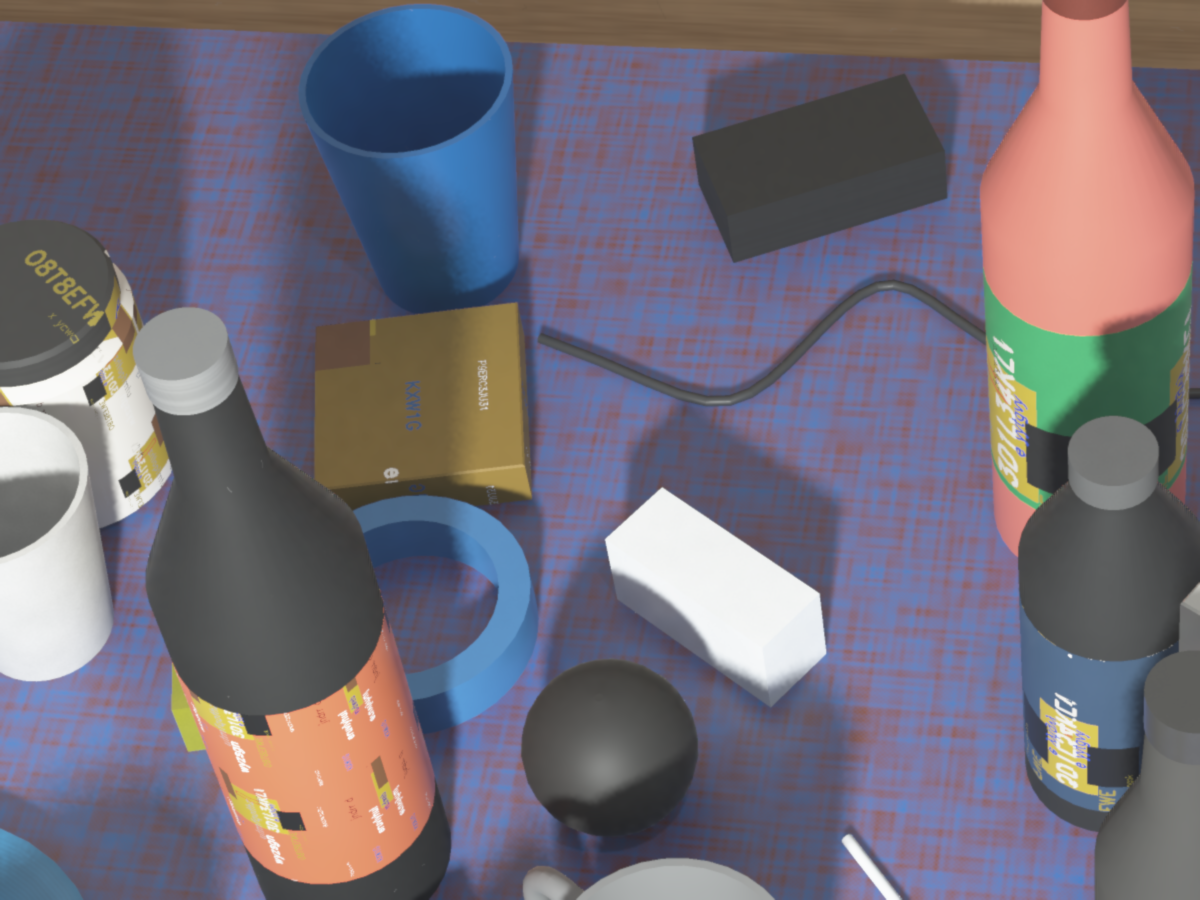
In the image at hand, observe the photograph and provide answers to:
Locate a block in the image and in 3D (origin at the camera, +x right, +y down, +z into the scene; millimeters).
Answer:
[717, 596], at (45, 56, 1247)

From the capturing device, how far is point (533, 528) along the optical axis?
133.0cm

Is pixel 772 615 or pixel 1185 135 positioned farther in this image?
pixel 1185 135

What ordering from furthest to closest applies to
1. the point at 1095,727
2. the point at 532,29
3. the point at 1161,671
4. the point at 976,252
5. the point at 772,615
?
the point at 532,29, the point at 976,252, the point at 772,615, the point at 1095,727, the point at 1161,671

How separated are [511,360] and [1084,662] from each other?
12.99 inches

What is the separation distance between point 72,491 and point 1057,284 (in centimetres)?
41.0

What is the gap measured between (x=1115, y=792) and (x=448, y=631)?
281mm

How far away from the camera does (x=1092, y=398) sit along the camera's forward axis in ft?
3.905

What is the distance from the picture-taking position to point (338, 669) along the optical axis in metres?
1.098

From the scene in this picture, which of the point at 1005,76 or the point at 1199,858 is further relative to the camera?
the point at 1005,76

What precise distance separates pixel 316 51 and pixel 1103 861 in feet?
1.711

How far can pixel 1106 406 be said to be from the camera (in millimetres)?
1194

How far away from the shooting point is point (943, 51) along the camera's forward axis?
156.8cm

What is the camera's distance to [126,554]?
1347 mm

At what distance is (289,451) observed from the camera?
1.372 metres

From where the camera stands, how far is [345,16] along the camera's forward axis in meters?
1.623

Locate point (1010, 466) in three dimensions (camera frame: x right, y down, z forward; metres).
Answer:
(0.158, 0.006, 1.249)

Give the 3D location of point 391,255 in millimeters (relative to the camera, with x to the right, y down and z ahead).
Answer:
(-89, -83, 1376)
